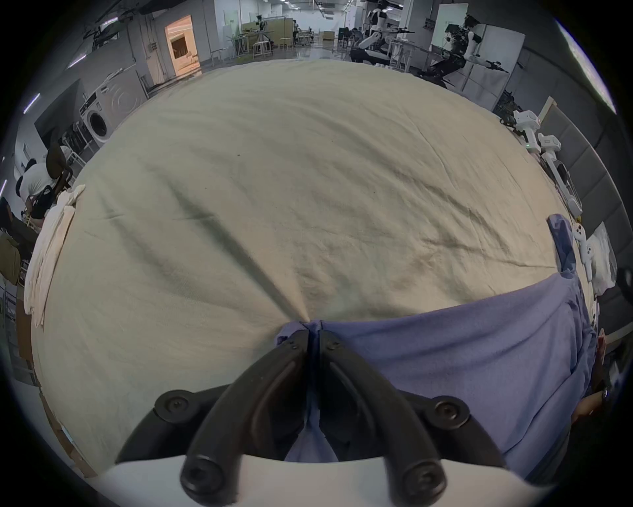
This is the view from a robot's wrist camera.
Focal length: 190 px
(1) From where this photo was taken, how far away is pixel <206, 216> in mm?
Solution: 119 millimeters.
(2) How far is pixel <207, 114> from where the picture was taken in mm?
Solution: 198 millimeters.
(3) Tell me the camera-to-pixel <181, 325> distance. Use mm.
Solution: 89 millimeters.
